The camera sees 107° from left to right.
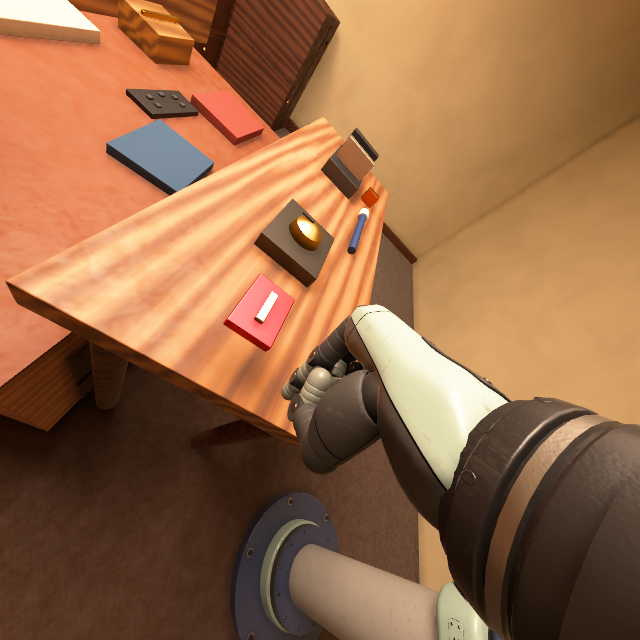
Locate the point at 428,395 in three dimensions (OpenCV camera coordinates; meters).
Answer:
(0.034, 0.024, 0.074)

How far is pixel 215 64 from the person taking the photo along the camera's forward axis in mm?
2152

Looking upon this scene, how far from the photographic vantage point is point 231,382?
1.067 feet

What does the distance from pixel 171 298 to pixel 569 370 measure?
1.989m

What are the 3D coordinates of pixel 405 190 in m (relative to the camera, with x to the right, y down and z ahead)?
(1.053, -1.595, 2.879)

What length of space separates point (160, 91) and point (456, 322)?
8.049 ft

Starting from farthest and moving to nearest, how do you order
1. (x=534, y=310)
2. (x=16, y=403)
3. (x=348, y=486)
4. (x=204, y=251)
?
(x=534, y=310) → (x=348, y=486) → (x=16, y=403) → (x=204, y=251)

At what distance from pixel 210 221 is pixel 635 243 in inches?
97.50

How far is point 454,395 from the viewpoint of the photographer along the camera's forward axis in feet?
0.230

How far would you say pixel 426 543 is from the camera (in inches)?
54.83

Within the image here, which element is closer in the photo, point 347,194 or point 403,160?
point 347,194

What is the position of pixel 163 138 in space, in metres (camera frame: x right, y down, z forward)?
(-0.476, -0.552, 0.712)

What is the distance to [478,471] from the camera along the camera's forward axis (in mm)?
54

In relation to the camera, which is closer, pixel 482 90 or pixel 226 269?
pixel 226 269

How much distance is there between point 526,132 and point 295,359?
335.8cm

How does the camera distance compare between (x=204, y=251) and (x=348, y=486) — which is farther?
(x=348, y=486)

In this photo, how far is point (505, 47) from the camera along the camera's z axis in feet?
6.433

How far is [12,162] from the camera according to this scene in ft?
1.560

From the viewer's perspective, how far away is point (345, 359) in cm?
17.7

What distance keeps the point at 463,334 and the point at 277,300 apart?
87.02 inches

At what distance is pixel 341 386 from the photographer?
0.101 meters

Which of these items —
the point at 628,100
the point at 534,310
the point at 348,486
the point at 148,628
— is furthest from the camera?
the point at 628,100

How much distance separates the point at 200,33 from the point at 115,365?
1.942 metres
